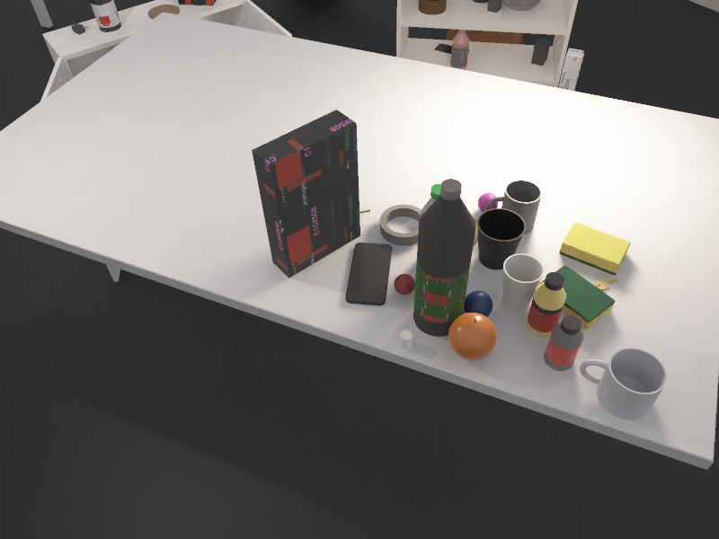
The distance from the camera to the sponge at (594, 248) is 1.2 m.
The camera is separated from the spot at (355, 238) by 1.3 m.
In this image, the depth of the cap at (405, 340) is roughly 1.1 m.
Measured from the camera, the mug at (632, 375) is 1.0 m away.
Between the spot at (546, 313) and the spot at (11, 448), the lens is nearest to the spot at (546, 313).
Of the pair the spot at (85, 317) and the spot at (492, 312), the one farther out is the spot at (85, 317).
